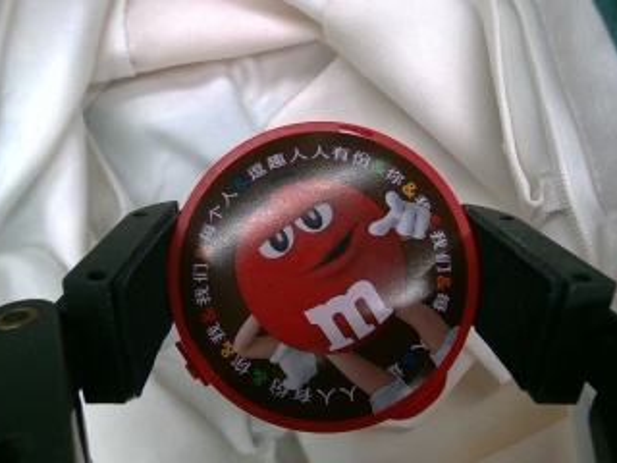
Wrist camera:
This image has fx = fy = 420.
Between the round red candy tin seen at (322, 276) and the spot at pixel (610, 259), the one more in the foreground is the round red candy tin seen at (322, 276).
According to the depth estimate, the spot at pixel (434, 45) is 16.8 cm from the camera.
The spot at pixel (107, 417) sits 13.0 cm from the camera.
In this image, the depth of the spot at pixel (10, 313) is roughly 6.6 cm.
